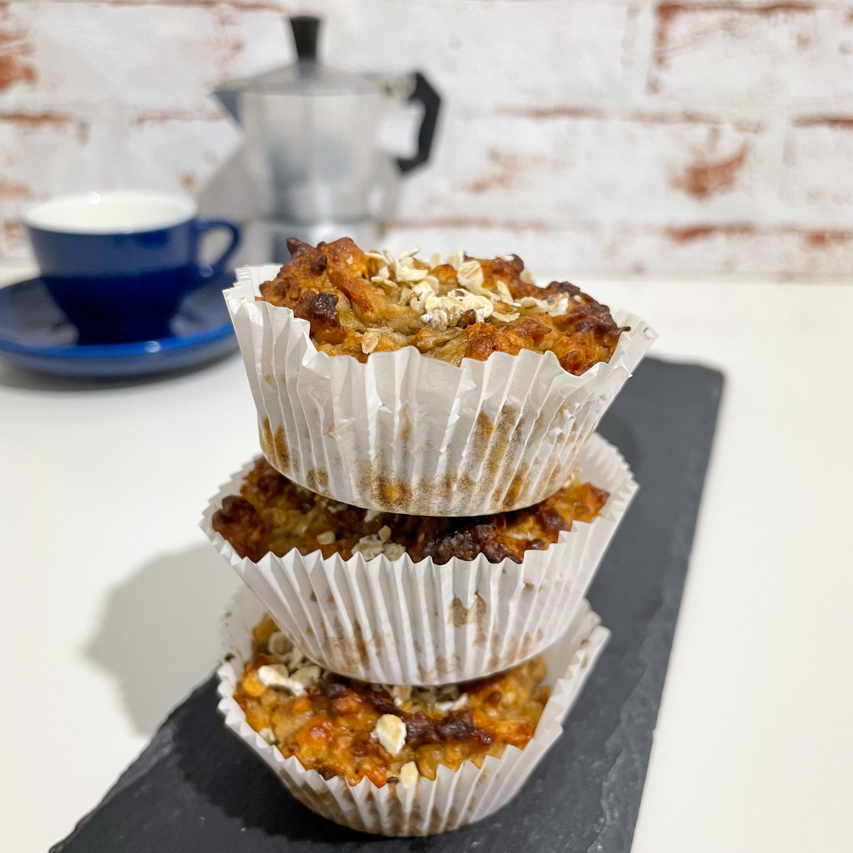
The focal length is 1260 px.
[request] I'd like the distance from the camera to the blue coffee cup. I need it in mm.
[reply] 627mm
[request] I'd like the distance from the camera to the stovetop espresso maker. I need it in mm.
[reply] 732mm
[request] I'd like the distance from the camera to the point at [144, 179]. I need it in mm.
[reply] 821mm
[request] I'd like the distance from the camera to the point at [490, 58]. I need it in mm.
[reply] 789mm
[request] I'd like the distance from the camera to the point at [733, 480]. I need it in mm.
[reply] 587mm
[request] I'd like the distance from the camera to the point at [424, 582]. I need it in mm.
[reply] 396mm
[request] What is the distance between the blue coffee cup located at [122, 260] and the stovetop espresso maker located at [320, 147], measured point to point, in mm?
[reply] 160mm
